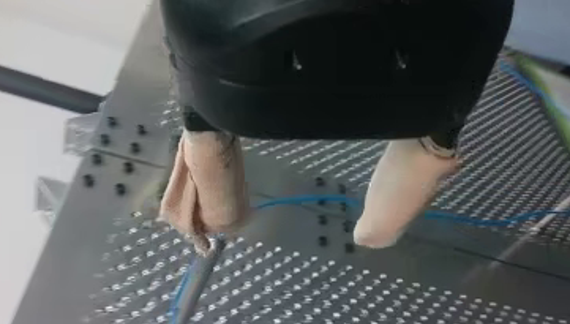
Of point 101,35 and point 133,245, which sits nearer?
point 133,245

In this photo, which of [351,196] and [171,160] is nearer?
[171,160]

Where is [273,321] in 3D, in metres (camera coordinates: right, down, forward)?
(-0.010, 0.143, 0.423)

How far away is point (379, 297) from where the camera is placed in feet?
1.591

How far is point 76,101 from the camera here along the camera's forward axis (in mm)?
567

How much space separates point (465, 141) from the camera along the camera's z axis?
78.8cm

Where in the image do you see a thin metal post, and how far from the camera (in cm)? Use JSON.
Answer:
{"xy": [193, 291], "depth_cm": 29.1}

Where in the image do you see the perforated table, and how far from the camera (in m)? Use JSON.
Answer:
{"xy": [352, 312], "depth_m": 0.459}

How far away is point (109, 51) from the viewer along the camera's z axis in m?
1.709

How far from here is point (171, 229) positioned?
1.475 feet

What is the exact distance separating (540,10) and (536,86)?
40.1 cm

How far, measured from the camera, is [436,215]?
61.7 centimetres

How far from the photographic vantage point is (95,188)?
449mm

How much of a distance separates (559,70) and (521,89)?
300mm

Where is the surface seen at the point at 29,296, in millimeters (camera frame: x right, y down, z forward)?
(-193, 101, 358)

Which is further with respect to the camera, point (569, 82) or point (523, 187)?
point (569, 82)

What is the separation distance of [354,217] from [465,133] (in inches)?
13.80

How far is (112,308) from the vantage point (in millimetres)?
375

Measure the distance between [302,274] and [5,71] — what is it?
407 millimetres
